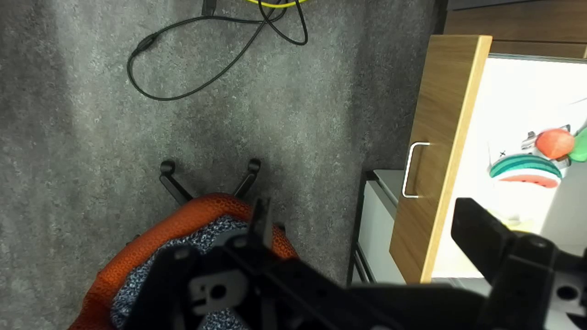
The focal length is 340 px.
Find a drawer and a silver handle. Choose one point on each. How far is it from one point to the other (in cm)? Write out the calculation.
Drawer: at (457, 54), depth ≈ 49.9 cm
Silver handle: at (416, 143), depth ≈ 58.0 cm
Gap in the image plane ≈ 13.1 cm
Depth gap = 58.0 - 49.9 = 8.1 cm
Straight-line distance = sqrt(gap in the image plane^2 + depth gap^2) = sqrt(13.1^2 + 8.1^2) = 15.4 cm
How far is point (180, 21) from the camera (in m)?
1.210
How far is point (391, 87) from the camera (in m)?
1.330
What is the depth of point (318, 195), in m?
1.521
